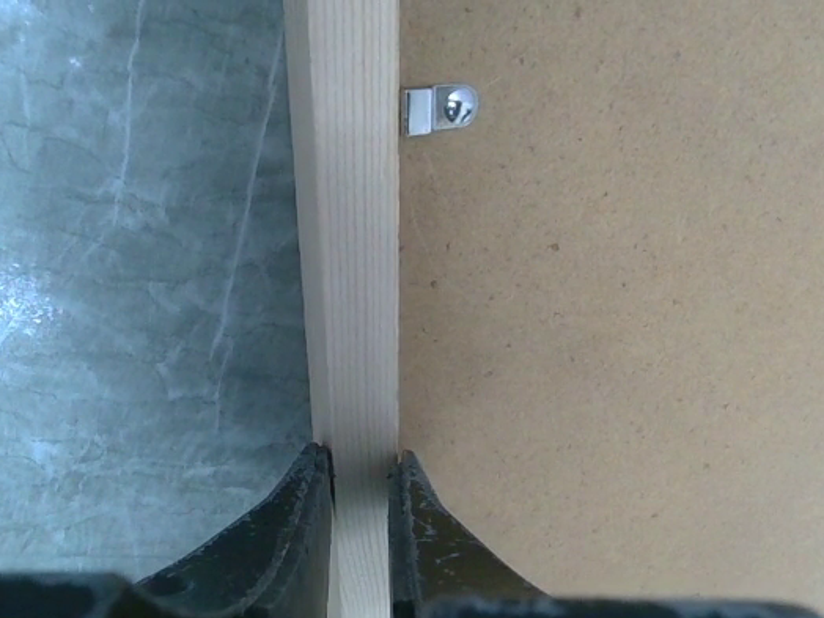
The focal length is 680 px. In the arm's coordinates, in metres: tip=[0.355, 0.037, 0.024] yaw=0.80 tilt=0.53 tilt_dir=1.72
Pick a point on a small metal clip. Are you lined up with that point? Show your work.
Small metal clip: at (439, 109)
Where the gripper would land: (351, 434)
Gap right in the image ≈ 0.014 m
Gap up in the image ≈ 0.072 m
Image right, in the arm's axes = (cos(yaw), sin(yaw)) = (cos(0.80), sin(0.80)) = (0.697, 0.717)
Image up, in the arm's axes = (-sin(yaw), cos(yaw)) = (-0.717, 0.697)
Move = gap right · image right + gap up · image up = 0.014 · (0.697, 0.717) + 0.072 · (-0.717, 0.697) = (-0.042, 0.060) m
Target = tip + move = (0.355, 0.037) + (-0.042, 0.060) = (0.313, 0.097) m
Distance to move = √((-0.042)² + 0.060²) = 0.073 m
Lined up (within 0.02 m)? 0.073 ≥ 0.02, so no
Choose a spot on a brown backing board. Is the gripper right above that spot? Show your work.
Brown backing board: at (732, 224)
Where the gripper would land: (351, 434)
Gap right in the image ≈ 0.089 m
Gap up in the image ≈ 0.046 m
Image right, in the arm's axes = (cos(yaw), sin(yaw)) = (cos(0.80), sin(0.80)) = (0.697, 0.717)
Image up, in the arm's axes = (-sin(yaw), cos(yaw)) = (-0.717, 0.697)
Move = gap right · image right + gap up · image up = 0.089 · (0.697, 0.717) + 0.046 · (-0.717, 0.697) = (0.029, 0.096) m
Target = tip + move = (0.355, 0.037) + (0.029, 0.096) = (0.384, 0.133) m
Distance to move = √(0.029² + 0.096²) = 0.100 m
Lined up (within 0.02 m)? 0.100 ≥ 0.02, so no
